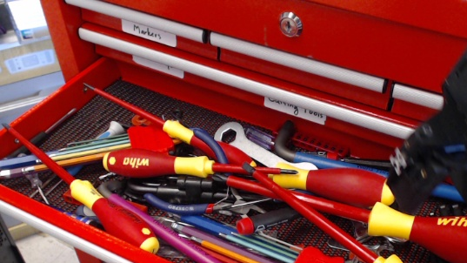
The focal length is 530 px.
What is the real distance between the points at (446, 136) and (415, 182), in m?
0.032
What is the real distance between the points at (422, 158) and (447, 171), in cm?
1.5
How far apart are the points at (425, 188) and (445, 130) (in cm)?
3.5
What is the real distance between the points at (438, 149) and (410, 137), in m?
0.017
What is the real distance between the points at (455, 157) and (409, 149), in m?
0.031
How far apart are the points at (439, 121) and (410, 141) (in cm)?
2.0
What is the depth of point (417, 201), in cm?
30.8
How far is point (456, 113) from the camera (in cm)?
28.7
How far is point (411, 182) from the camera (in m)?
0.297
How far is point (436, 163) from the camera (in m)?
0.283
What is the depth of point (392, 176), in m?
0.322
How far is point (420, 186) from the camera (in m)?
0.292
